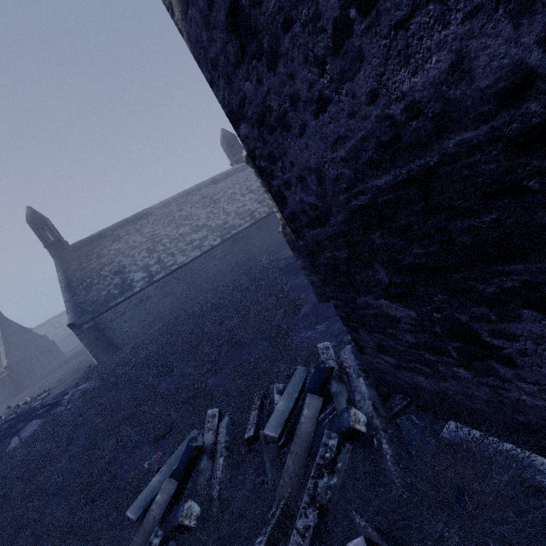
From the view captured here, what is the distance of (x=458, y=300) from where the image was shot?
1801mm

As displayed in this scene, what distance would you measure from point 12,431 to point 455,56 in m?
16.8

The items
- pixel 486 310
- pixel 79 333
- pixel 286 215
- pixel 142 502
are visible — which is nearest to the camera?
pixel 486 310

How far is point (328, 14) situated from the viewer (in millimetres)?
1458

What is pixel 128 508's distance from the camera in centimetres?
336

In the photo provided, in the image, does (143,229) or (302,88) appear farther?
(143,229)

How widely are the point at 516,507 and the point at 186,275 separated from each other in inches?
821

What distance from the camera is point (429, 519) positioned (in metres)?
1.86

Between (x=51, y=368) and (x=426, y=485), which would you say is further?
(x=51, y=368)

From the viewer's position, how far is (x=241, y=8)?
1889mm

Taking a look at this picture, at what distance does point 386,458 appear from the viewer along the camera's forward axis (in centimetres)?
226

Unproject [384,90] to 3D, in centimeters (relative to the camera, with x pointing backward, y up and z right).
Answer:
(-144, 96, 59)

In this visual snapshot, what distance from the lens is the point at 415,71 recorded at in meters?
1.28

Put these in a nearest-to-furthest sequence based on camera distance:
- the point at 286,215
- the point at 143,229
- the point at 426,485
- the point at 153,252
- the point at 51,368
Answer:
the point at 426,485 → the point at 286,215 → the point at 153,252 → the point at 143,229 → the point at 51,368

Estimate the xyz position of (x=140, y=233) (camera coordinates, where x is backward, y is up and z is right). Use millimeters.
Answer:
(-23484, 3413, -11412)

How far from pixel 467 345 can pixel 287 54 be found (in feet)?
7.74

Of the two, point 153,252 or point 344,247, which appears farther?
point 153,252

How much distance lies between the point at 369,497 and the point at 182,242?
21996 millimetres

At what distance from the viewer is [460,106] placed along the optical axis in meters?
1.22

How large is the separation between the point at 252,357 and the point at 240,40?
4.73 meters

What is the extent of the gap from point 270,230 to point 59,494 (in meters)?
20.3

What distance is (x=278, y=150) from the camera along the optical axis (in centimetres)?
243

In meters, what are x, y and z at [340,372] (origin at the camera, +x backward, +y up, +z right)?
(-3.62, -1.32, 0.90)
